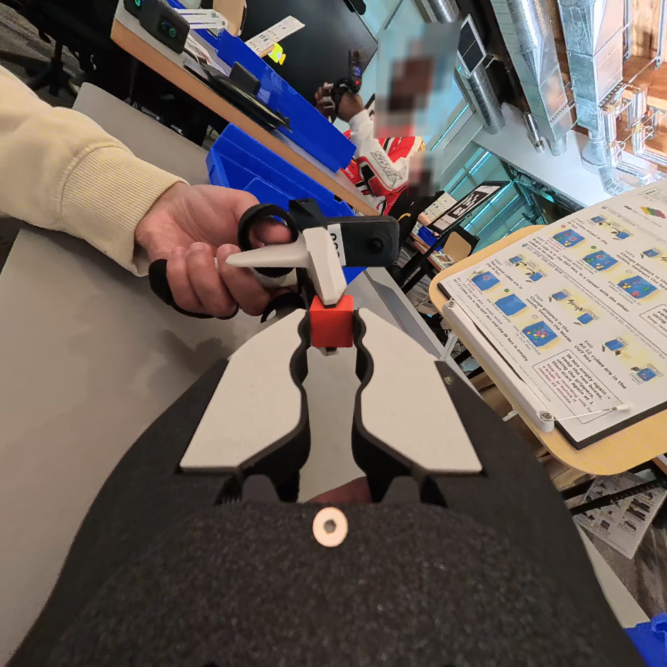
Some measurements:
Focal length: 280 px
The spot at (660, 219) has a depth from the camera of 42.6 cm.
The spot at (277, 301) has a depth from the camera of 20.7 cm.
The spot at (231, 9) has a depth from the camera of 85.8 cm.
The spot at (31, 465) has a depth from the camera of 14.3 cm.
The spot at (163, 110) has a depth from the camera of 70.1 cm.
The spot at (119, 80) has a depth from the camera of 150.6 cm.
